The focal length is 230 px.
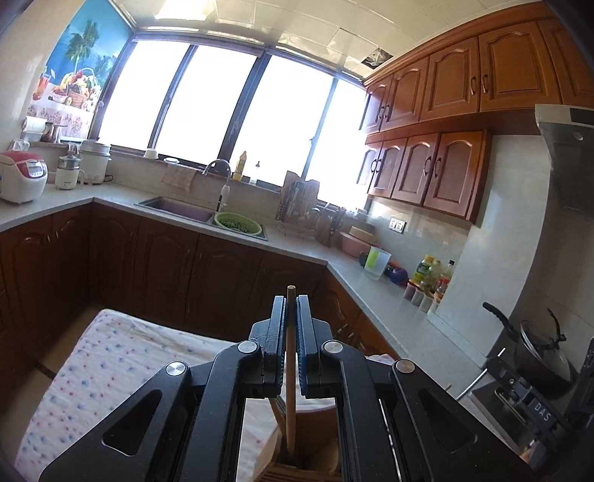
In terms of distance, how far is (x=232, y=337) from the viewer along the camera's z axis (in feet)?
4.406

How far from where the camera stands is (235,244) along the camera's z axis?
118.8 centimetres

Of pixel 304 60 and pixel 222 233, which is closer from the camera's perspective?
pixel 222 233

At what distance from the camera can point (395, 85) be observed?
1251mm

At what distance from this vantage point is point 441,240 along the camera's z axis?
3.876 feet

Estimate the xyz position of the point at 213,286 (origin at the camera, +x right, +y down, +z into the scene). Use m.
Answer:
(-0.461, 0.250, 1.225)

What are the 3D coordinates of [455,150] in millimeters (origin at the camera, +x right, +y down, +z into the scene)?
(761, -430, 871)

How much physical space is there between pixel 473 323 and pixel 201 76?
7.907ft

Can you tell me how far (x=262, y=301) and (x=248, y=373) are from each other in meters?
1.290

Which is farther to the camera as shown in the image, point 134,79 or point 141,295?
point 134,79

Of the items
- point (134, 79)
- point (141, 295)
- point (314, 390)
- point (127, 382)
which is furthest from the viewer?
point (134, 79)

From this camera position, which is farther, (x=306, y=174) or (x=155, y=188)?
(x=306, y=174)

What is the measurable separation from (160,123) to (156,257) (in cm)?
120.5

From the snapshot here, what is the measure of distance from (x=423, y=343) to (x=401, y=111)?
4.135 ft

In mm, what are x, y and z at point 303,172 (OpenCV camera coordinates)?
(59, -570, 1891)

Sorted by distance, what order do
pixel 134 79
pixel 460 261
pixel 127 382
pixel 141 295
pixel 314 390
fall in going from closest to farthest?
1. pixel 314 390
2. pixel 127 382
3. pixel 460 261
4. pixel 141 295
5. pixel 134 79

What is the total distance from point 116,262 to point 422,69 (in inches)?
84.39

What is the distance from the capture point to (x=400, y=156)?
1.295m

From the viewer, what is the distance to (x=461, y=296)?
0.753m

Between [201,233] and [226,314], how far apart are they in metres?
0.500

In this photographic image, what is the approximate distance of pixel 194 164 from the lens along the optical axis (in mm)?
1661

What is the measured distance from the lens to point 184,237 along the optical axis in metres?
1.119

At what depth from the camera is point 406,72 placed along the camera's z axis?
1127 mm
